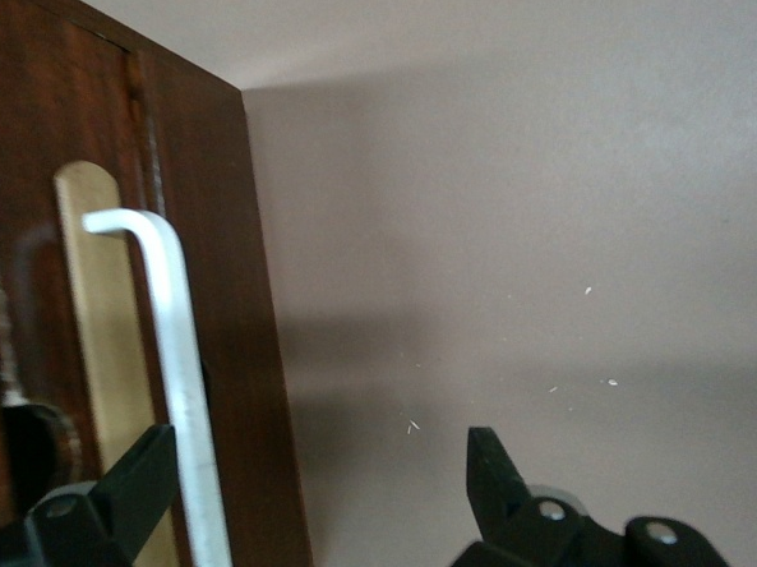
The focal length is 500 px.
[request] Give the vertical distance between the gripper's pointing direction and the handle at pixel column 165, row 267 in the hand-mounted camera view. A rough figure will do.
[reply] Up 6cm.
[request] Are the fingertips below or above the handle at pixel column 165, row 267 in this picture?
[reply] Below.
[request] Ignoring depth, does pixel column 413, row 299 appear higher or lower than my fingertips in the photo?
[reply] Higher.
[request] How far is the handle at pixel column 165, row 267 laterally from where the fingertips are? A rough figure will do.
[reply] Left 6cm.
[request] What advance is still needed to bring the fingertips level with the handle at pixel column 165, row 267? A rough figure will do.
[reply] 3cm.
